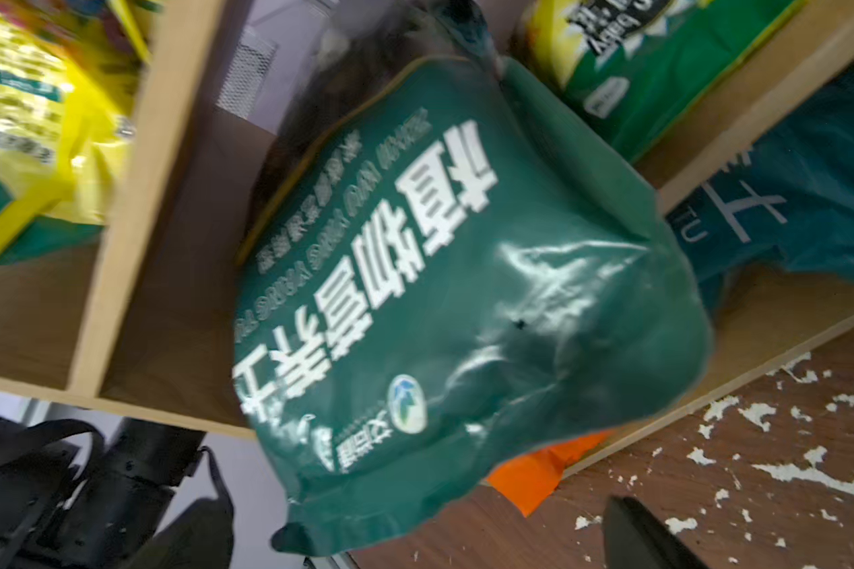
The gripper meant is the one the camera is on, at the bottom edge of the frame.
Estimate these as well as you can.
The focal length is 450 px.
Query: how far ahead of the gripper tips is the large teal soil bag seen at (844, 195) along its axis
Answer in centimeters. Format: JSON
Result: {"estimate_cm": 12.4}
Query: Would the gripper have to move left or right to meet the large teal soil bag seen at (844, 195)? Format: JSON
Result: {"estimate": "right"}
